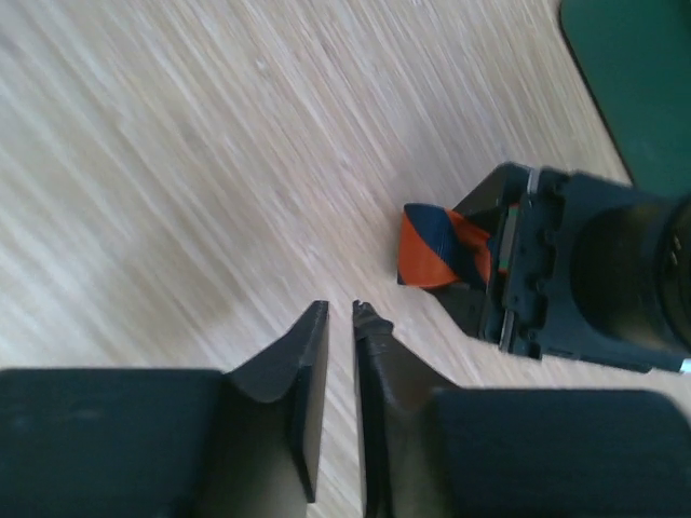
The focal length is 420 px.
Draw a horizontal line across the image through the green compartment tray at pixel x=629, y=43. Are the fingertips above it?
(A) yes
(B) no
(B) no
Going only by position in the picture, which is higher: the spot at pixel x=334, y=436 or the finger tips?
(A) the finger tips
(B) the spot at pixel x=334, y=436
(A) the finger tips
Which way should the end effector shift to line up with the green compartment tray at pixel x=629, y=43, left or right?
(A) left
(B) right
(B) right
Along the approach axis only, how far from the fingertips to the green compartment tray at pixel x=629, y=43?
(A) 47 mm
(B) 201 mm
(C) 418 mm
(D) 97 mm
(B) 201 mm
